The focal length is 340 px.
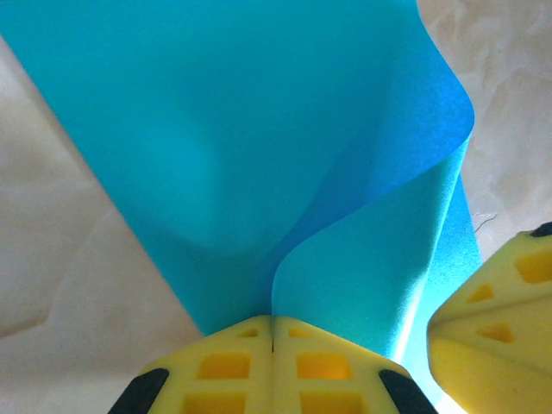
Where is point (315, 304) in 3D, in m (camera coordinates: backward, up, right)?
(-0.098, -0.027, 0.013)

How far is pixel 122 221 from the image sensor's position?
75 mm

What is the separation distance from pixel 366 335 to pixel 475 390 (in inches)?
1.70

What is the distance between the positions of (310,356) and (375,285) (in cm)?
4.3

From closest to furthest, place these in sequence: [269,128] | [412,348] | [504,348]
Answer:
[504,348] < [269,128] < [412,348]

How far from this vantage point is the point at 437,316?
76mm

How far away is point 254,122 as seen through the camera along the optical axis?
8.3 cm

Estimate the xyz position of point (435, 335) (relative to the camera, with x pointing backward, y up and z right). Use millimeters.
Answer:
(-73, -27, 36)

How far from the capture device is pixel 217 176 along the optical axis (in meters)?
0.08

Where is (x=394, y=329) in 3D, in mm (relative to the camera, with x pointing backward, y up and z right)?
(-113, -40, 42)

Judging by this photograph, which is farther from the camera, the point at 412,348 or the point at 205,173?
the point at 412,348

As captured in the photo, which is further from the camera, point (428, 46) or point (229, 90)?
point (428, 46)

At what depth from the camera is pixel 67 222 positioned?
70 millimetres

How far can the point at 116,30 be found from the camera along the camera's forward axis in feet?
0.22

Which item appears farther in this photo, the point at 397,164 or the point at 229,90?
the point at 397,164

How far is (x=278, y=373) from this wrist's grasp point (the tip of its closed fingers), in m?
0.03

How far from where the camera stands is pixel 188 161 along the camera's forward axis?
78 mm

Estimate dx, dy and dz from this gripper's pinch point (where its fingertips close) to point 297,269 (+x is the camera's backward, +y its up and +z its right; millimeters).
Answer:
(0, 18, 7)

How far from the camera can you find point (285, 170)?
8.8 cm

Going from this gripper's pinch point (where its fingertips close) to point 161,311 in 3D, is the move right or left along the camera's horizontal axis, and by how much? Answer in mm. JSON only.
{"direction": "left", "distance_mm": 27}

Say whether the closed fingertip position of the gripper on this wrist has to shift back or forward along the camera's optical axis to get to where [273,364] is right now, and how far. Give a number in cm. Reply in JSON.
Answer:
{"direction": "back", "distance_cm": 2.7}

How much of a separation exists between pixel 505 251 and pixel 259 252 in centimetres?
6.1

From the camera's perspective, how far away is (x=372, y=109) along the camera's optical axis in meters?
0.10

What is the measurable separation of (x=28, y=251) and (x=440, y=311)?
90 millimetres

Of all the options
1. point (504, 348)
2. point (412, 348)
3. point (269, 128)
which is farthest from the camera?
point (412, 348)

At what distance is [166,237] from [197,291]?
0.02 meters

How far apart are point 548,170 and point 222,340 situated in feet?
0.48
